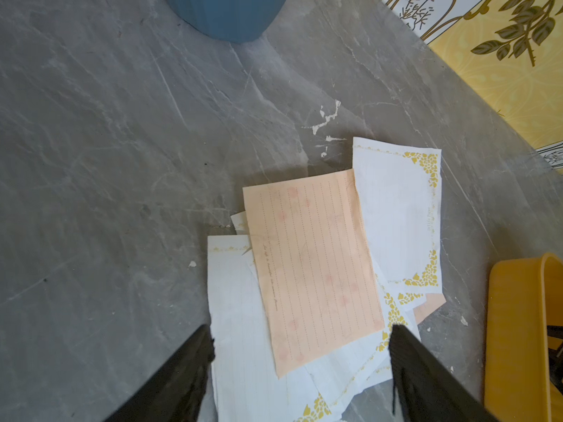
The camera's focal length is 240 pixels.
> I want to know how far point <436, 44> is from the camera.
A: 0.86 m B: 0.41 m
B
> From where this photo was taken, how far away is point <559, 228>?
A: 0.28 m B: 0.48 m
B
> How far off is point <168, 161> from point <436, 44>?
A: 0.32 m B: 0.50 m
B
